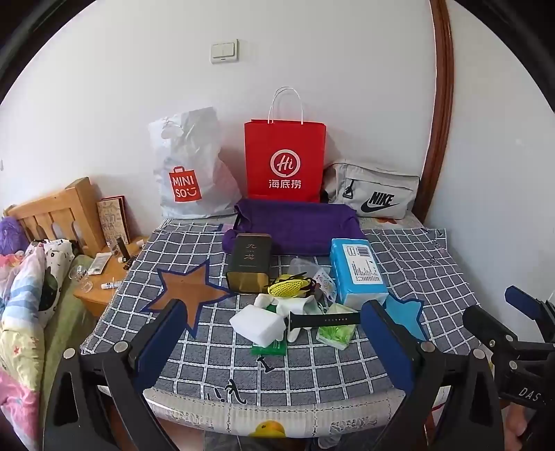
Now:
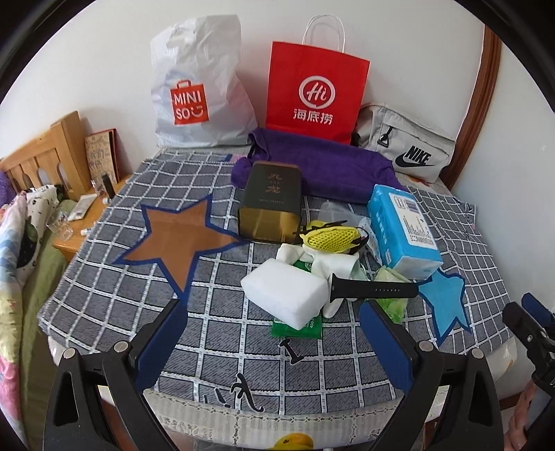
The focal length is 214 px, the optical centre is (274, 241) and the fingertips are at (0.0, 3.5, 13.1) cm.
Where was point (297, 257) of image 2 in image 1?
[269, 302]
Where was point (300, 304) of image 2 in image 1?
[262, 331]
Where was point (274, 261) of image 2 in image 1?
[250, 306]
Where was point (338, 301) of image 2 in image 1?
[297, 330]
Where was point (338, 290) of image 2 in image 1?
[295, 322]
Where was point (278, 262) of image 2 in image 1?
[253, 306]
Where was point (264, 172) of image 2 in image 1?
[243, 243]
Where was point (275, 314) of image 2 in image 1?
[253, 340]
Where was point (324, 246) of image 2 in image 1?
[281, 294]
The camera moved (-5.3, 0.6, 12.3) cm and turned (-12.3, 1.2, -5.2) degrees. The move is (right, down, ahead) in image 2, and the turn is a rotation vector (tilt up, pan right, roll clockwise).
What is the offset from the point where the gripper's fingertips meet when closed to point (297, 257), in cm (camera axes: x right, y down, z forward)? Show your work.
Match in image 1: (269, 302)
Lens distortion: small
Corrected for the turn = (269, 302) rotated by (12.3, -1.2, 5.2) degrees = (261, 254)
Disparity in x = 261 - 297 = -36 px
Pixels from centre = 261 - 274 = -13 px
Depth = (focal length * move right - pixels from centre * move ahead) / disparity = (214 * (-5.3) - (-13) * 12.3) / (-36) = (-1134.2 - (-159.9)) / (-36) = -974.3 / (-36) = 27.1 cm
Right of the camera = (x - centre x) * depth / focal length = (297 - 274) * 27.1 / 214 = 2.9 cm
Down from the camera = (y - centre y) * depth / focal length = (257 - 241) * 27.1 / 214 = 2.0 cm
Offset = (right, down, depth) - fingertips = (2.9, 2.0, 27.1) - (0.0, 3.5, 13.1) = (2.9, -1.5, 14.0) cm
Between the fingers? no
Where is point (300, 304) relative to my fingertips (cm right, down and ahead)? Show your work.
Match in image 1: (262, 331)
Lens distortion: small
Corrected for the turn = (262, 331) rotated by (12.3, -1.2, 5.2) degrees = (253, 279)
Disparity in x = 253 - 300 = -47 px
Pixels from centre = 253 - 274 = -21 px
Depth = (focal length * move right - pixels from centre * move ahead) / disparity = (214 * (-5.3) - (-21) * 12.3) / (-47) = (-1134.2 - (-258.3)) / (-47) = -875.9 / (-47) = 18.6 cm
Right of the camera ≈ 2.4 cm
Down from the camera ≈ 5.7 cm
Offset = (right, down, depth) - fingertips = (2.4, 5.7, 18.6) - (0.0, 3.5, 13.1) = (2.4, 2.2, 5.5) cm
Between the fingers? no
